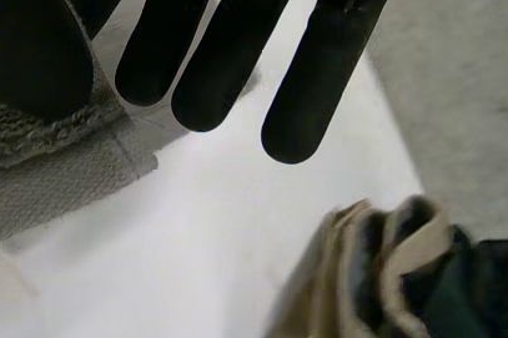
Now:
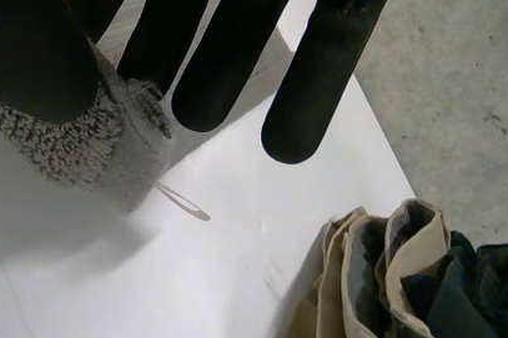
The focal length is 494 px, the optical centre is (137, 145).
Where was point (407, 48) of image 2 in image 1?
[423, 35]
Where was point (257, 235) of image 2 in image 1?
[260, 224]
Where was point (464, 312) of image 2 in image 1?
[459, 313]
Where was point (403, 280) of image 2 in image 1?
[402, 276]
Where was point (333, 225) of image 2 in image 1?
[337, 215]
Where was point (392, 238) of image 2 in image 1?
[395, 233]
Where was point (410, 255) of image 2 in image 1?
[410, 251]
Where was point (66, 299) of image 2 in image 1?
[71, 288]
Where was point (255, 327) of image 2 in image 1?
[253, 315]
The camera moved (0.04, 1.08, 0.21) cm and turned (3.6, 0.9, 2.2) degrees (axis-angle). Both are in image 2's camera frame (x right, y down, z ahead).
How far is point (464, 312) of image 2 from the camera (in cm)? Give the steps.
Match in image 1: (459, 313)
Lens distortion: small
Corrected for the turn = (459, 313) rotated by (-3.6, -0.9, -2.2) degrees = (462, 334)
Disparity in y = 334 - 312 = 22 px
Pixels from centre = 334 - 145 = 189 px
Depth = (focal length * move down - pixels from centre * move ahead) / disparity = (494 * 1.08 - 189 * 0.21) / 22 = (533.52 - 39.69) / 22 = 493.83 / 22 = 22.4 cm
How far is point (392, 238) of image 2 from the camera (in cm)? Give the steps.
Match in image 1: (395, 233)
Lens distortion: small
Corrected for the turn = (395, 233) rotated by (-3.6, -0.9, -2.2) degrees = (392, 255)
Disparity in y = 255 - 238 = 17 px
Pixels from centre = 255 - 145 = 110 px
Depth = (focal length * move down - pixels from centre * move ahead) / disparity = (494 * 1.08 - 110 * 0.21) / 17 = (533.52 - 23.1) / 17 = 510.42 / 17 = 30.0 cm
